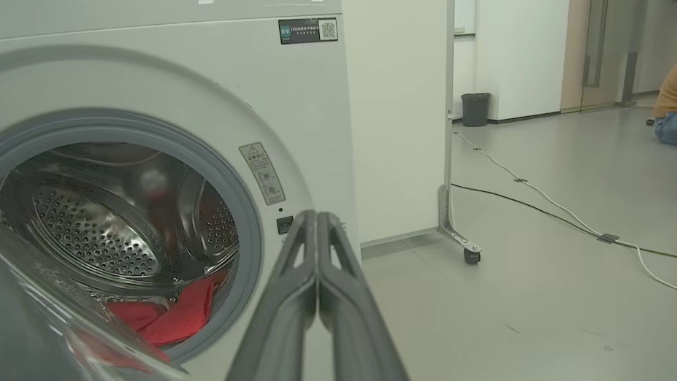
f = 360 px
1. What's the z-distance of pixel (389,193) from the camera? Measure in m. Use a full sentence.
Pixel (389,193) has a depth from the camera of 1.205 m.
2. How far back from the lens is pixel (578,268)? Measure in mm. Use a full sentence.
In camera coordinates, pixel (578,268) has a depth of 1140 mm.
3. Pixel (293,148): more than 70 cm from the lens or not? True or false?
False
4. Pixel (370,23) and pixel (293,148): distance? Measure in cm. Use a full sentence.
Pixel (293,148) lies at a distance from pixel (370,23) of about 73.9 cm.
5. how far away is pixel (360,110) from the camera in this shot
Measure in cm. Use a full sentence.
Measured from the camera, pixel (360,110) is 107.0 cm away.
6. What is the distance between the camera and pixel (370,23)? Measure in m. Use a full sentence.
From the viewpoint of this photo, pixel (370,23) is 0.994 m away.
